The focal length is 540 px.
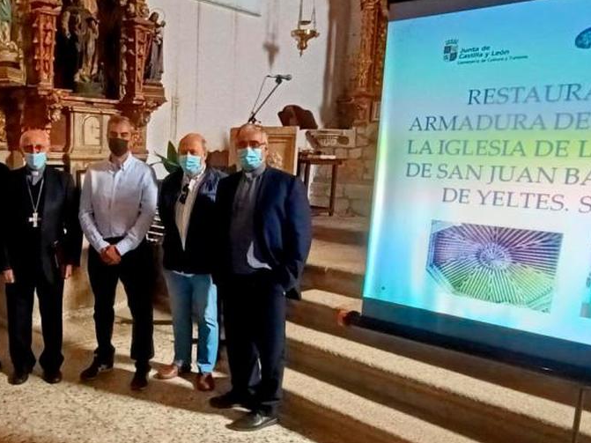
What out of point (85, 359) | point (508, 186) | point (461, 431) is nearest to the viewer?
point (508, 186)

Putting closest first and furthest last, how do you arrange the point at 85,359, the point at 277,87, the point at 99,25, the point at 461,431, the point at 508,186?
the point at 508,186 → the point at 461,431 → the point at 85,359 → the point at 99,25 → the point at 277,87

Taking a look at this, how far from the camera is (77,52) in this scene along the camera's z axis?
3720 mm

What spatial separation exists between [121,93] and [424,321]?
3.27 metres

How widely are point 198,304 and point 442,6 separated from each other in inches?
71.4

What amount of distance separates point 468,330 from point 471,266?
0.55 ft

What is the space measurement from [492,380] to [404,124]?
150cm

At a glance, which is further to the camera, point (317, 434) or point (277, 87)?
point (277, 87)

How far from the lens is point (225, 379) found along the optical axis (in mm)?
2883

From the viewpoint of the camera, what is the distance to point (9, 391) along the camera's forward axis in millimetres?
2505

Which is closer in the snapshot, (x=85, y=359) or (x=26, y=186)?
(x=26, y=186)

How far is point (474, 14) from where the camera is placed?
133cm

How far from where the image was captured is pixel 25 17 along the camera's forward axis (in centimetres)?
328

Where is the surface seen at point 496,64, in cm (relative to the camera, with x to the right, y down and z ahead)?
(46, -36, 131)

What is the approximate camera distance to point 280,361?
7.89 feet

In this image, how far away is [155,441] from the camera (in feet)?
7.29

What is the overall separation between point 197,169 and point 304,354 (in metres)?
1.14

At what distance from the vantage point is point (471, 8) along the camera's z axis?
1.33 meters

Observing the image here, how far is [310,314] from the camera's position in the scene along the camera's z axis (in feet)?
10.3

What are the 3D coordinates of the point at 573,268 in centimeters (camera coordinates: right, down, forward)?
(60, 10, 126)

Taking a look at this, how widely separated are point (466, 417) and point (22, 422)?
1905 mm

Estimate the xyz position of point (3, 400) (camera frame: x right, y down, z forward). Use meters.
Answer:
(-1.39, 0.85, 2.42)

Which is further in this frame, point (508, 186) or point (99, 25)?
point (99, 25)
